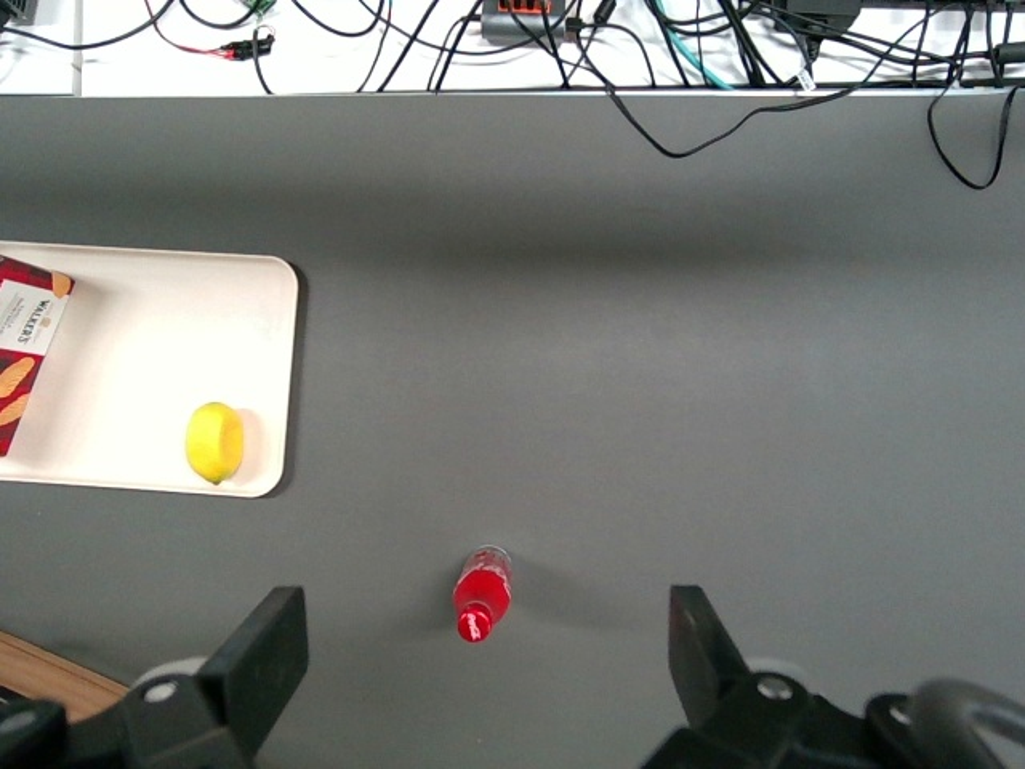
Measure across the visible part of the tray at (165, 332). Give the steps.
Real span ≈ 28.6 cm
Edges: (43, 364), (291, 379)
Apparent span = √((291 − 43)² + (379 − 364)²) = 248 px
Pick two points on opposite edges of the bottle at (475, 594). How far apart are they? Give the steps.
Real span ≈ 5.1 cm
Edges: (454, 594), (510, 594)
Apparent span = 510 − 454 = 56 px
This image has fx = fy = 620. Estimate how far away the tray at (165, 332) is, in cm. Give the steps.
Depth = focal length × real span ÷ apparent span = 620 × 28.6 ÷ 248 = 71.5 cm
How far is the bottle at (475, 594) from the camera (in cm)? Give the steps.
Depth = focal length × real span ÷ apparent span = 620 × 5.1 ÷ 56 = 56.5 cm
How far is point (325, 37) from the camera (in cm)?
78.5
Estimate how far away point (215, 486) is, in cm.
68.2
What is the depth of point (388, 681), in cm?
66.5
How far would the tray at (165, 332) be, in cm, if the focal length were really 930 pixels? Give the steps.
Depth = focal length × real span ÷ apparent span = 930 × 28.6 ÷ 248 = 107.2 cm
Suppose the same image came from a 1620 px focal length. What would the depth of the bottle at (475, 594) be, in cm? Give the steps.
Depth = focal length × real span ÷ apparent span = 1620 × 5.1 ÷ 56 = 147.5 cm
